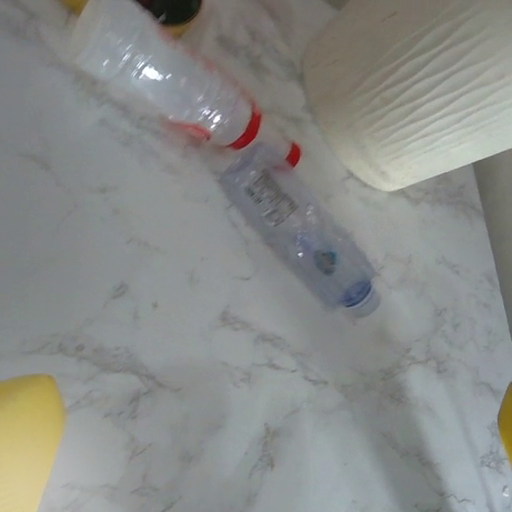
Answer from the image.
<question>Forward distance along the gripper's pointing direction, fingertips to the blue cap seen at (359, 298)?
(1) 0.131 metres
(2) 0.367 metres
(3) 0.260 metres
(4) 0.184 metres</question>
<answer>3</answer>
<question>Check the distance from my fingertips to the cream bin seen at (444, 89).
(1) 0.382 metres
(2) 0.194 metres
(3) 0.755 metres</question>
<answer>1</answer>
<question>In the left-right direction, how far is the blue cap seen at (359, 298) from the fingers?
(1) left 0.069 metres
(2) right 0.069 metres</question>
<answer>2</answer>
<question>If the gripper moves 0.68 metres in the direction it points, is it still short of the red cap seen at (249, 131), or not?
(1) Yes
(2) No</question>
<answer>2</answer>
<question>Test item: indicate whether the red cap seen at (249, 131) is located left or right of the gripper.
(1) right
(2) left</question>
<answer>2</answer>
